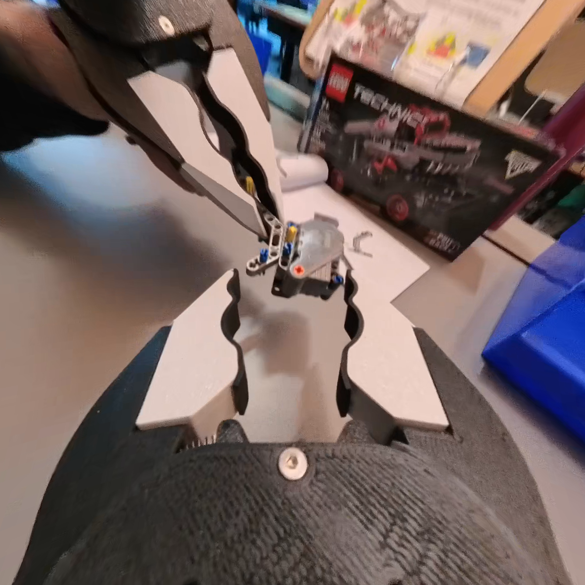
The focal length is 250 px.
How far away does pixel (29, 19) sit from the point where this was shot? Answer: 12.7 centimetres
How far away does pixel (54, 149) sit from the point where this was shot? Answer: 27.1 centimetres
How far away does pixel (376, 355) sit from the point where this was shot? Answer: 7.9 centimetres
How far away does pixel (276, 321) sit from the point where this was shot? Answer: 20.5 centimetres
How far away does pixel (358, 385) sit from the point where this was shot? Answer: 6.9 centimetres
